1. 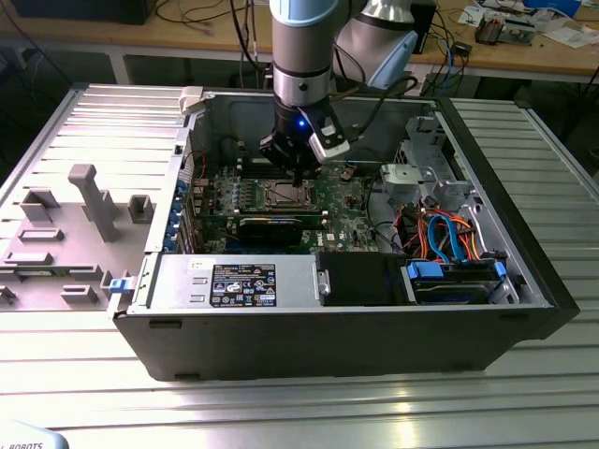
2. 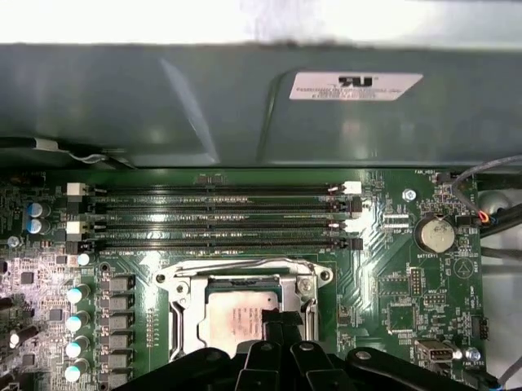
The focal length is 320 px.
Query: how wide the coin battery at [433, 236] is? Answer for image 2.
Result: I'd say 0.9 inches.
